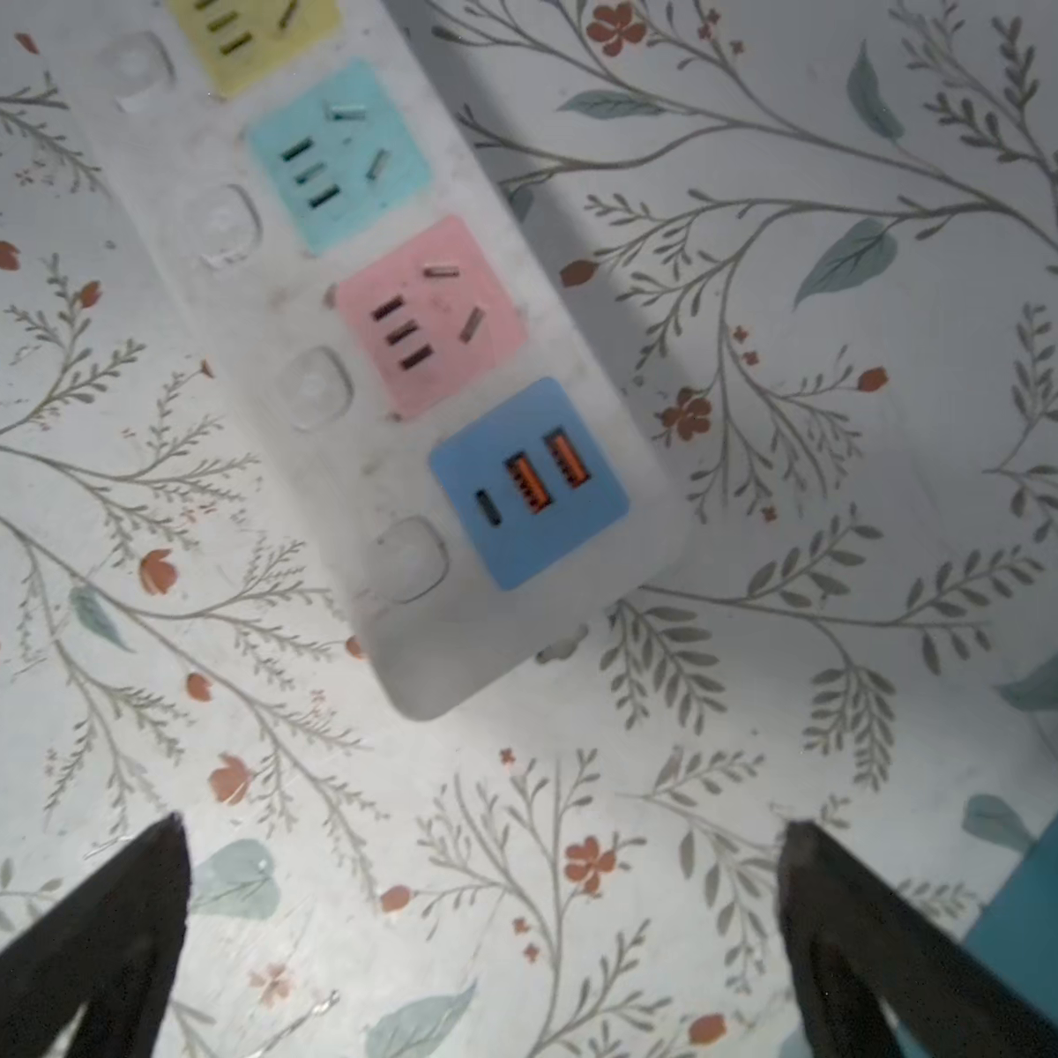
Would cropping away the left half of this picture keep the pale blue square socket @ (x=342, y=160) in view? no
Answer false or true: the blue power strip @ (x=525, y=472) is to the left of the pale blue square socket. false
